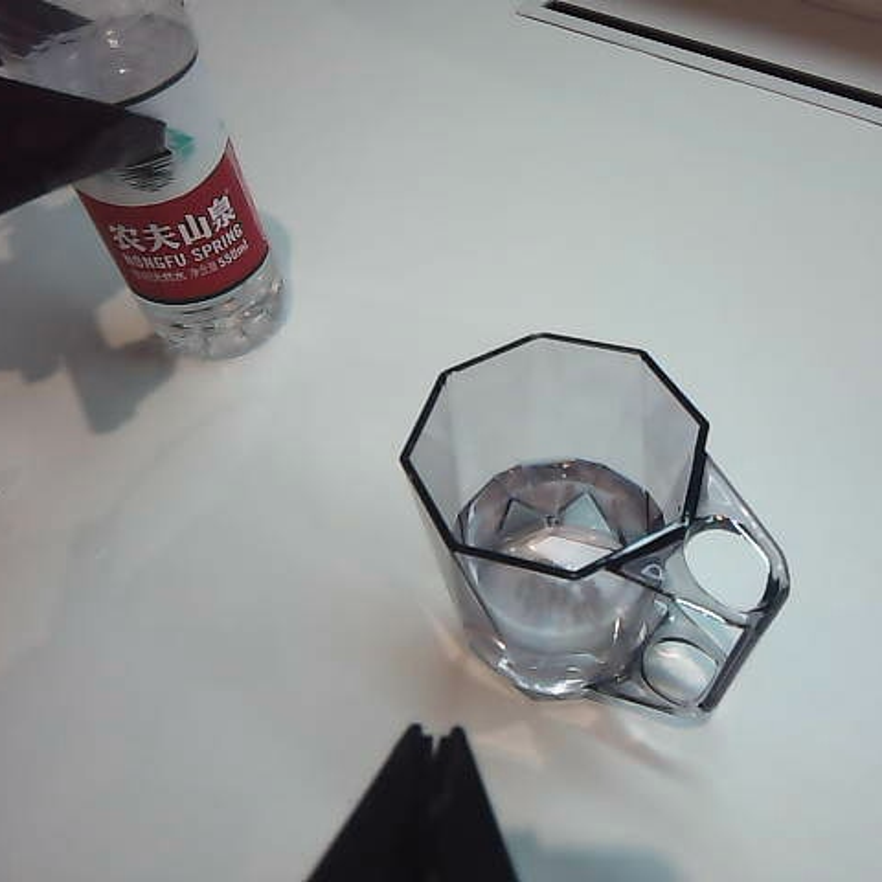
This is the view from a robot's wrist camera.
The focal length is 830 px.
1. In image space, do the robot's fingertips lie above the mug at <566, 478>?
no
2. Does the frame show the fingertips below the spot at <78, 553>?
yes
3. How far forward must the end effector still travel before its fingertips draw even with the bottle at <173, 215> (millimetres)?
244 millimetres
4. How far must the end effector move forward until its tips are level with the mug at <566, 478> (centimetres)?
17.0 centimetres
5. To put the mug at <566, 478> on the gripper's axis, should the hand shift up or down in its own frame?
down
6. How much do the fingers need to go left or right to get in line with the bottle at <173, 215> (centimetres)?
left by 12.4 centimetres
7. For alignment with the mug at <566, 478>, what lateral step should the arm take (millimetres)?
right by 22 millimetres
